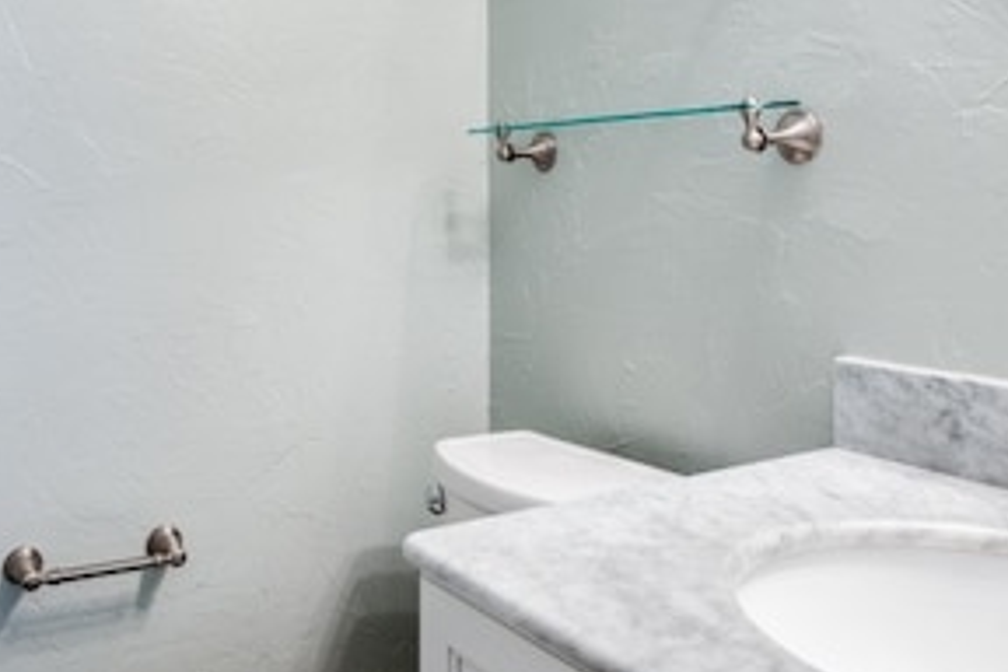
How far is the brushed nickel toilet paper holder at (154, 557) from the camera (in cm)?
122.9
